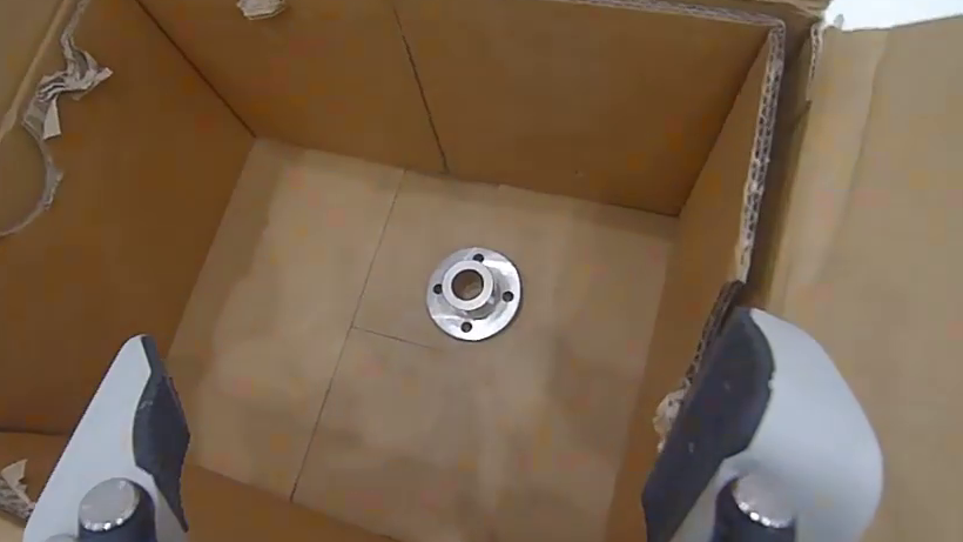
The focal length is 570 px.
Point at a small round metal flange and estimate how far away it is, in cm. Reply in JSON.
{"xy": [475, 293], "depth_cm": 33.4}
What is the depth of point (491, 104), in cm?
26.9
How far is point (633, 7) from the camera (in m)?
0.19
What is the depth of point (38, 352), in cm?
27.6
